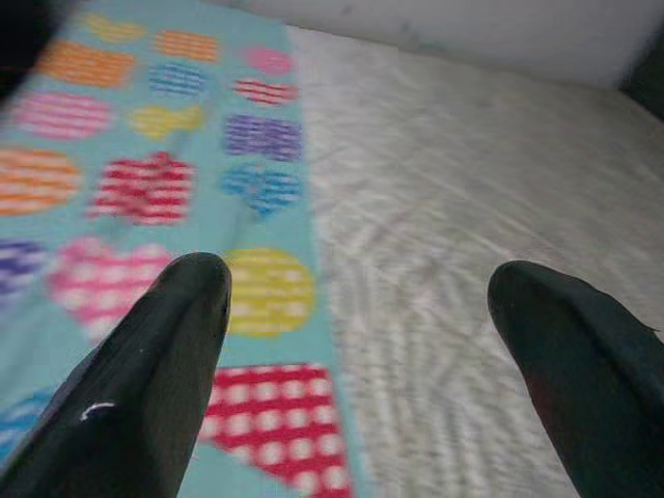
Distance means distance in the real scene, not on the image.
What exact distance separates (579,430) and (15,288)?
13.74 inches

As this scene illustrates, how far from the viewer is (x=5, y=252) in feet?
1.026

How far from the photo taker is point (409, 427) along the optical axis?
0.977 ft

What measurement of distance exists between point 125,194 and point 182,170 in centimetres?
6.4

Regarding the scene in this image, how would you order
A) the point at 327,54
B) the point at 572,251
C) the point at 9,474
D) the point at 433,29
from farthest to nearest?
the point at 433,29 > the point at 327,54 > the point at 572,251 > the point at 9,474

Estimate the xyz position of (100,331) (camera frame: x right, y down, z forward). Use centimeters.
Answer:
(-16.5, 5.6, 28.9)

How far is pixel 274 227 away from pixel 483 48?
787mm

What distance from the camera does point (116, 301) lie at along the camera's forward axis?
30.8cm

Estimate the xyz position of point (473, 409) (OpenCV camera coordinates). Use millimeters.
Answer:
(102, 121, 321)

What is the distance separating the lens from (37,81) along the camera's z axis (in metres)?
0.476

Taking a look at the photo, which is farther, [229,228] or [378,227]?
[378,227]

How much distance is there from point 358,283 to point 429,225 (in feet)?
0.446

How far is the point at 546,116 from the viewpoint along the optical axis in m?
0.826

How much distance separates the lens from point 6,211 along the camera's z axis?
34.0 centimetres

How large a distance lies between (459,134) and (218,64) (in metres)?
0.384

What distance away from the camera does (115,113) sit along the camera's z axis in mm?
471

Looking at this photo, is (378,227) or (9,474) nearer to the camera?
(9,474)

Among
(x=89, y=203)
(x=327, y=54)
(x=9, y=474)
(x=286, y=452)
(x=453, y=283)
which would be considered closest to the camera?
(x=9, y=474)

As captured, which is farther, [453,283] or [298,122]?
[298,122]

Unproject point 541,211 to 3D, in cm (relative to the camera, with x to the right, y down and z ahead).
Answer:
(26.7, -5.1, 56.0)

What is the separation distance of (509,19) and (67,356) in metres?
1.006

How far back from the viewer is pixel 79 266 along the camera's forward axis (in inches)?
12.61

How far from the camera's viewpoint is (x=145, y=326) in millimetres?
67
